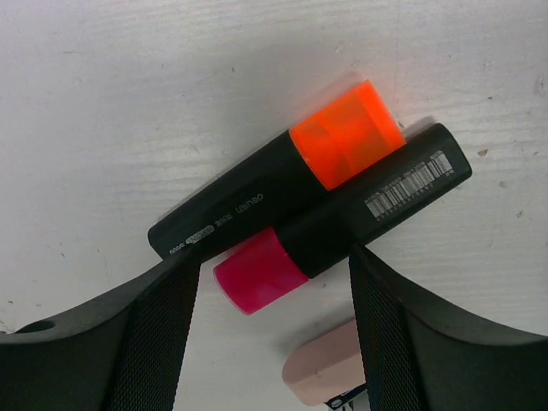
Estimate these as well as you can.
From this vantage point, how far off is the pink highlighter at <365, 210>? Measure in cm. 14.0 centimetres.
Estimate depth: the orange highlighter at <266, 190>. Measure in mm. 141 millimetres.
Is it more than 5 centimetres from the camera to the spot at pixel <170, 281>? Yes.
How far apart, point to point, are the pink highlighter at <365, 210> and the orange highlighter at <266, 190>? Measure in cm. 3.6 centimetres.
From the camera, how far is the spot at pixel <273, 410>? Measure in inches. 8.0 inches.
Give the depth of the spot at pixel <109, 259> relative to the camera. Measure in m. 0.176 metres.
